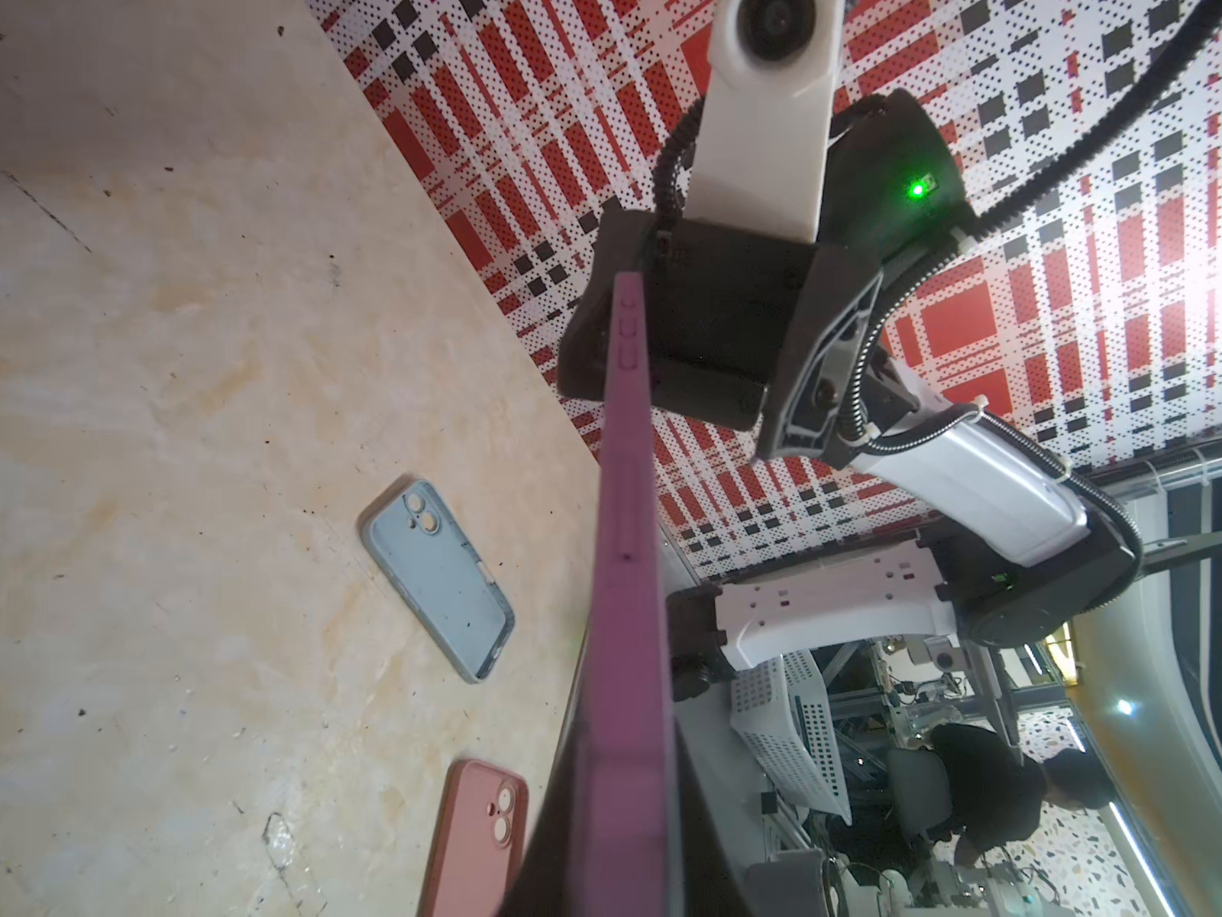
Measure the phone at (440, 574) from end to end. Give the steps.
Physical size: about 15.2 cm
Edge pixels: (386, 498), (498, 656)
Size in the image = sqrt((498 - 386)^2 + (656 - 498)^2) = 194 px
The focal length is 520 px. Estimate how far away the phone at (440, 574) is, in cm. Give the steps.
Distance = focal length * physical size / size in the image = 520 * 15.2 / 194 = 40.7 cm
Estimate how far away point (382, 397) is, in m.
0.418
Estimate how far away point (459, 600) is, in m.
0.416
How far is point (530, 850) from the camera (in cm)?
6.6
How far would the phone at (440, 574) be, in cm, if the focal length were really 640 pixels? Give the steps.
Distance = focal length * physical size / size in the image = 640 * 15.2 / 194 = 50.1 cm
